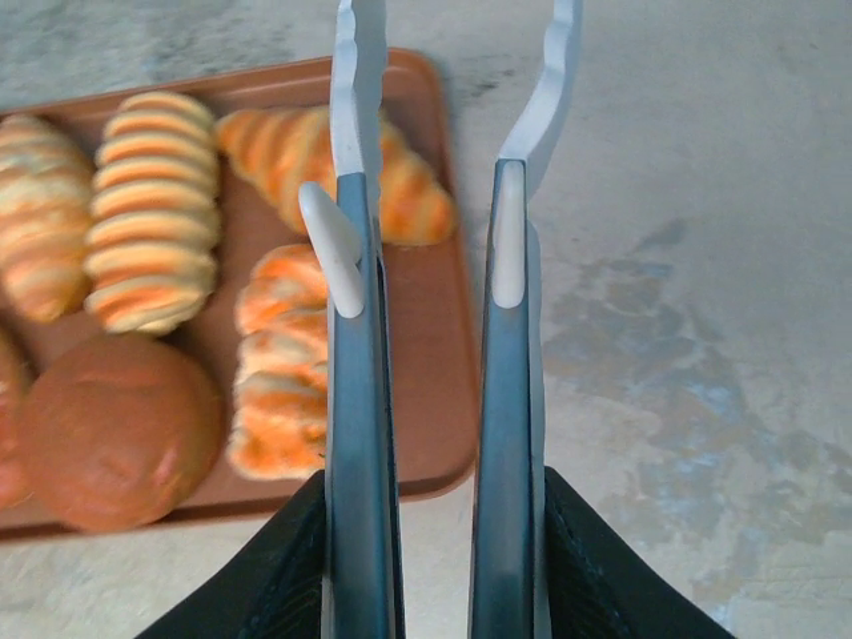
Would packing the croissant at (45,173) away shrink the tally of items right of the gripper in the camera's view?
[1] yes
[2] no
[2] no
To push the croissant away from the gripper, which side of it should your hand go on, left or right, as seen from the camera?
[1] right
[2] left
[1] right
